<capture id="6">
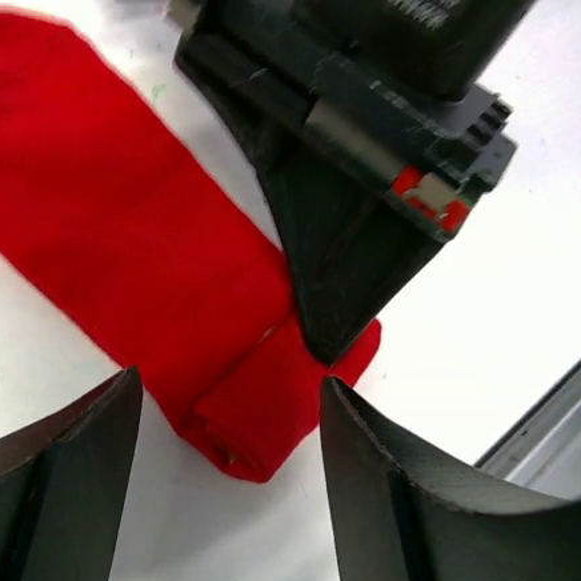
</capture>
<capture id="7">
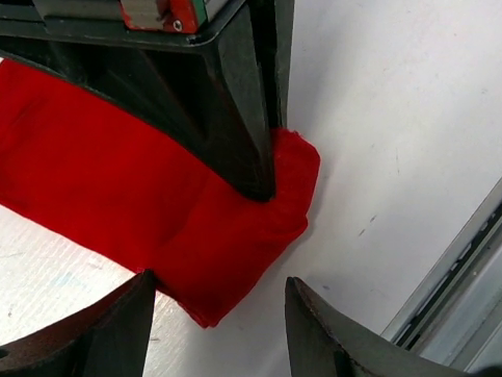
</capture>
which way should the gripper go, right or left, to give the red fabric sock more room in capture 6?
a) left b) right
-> b)
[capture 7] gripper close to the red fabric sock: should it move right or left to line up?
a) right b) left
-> b)
